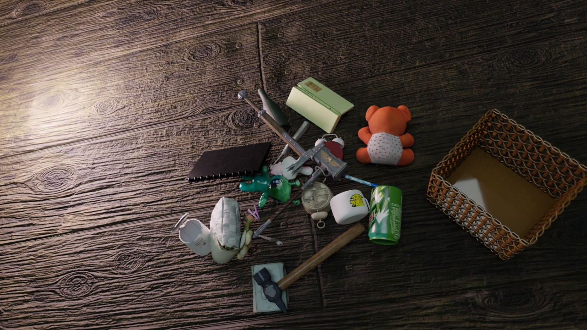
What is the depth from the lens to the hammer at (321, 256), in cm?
111.7
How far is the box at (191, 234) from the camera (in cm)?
118.4
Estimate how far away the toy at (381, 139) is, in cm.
119.9
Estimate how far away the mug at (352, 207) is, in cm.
114.5
